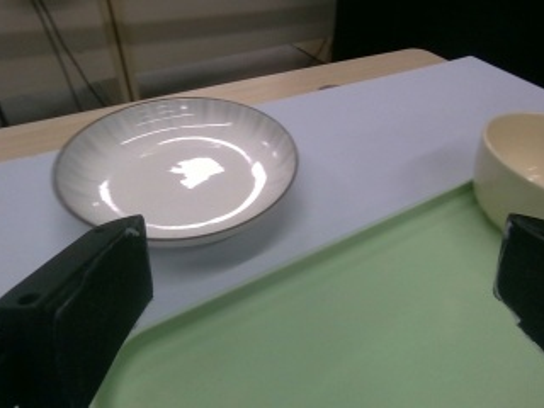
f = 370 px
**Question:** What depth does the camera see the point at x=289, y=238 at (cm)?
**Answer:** About 27.0 centimeters

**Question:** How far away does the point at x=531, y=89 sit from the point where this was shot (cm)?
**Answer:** About 47.3 centimeters

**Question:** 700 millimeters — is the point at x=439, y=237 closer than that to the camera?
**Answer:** Yes

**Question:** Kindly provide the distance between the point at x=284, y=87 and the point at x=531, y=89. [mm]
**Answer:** About 327 millimeters

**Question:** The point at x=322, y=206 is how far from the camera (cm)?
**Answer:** About 29.6 centimeters

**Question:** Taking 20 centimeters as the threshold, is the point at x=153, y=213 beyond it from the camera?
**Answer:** Yes

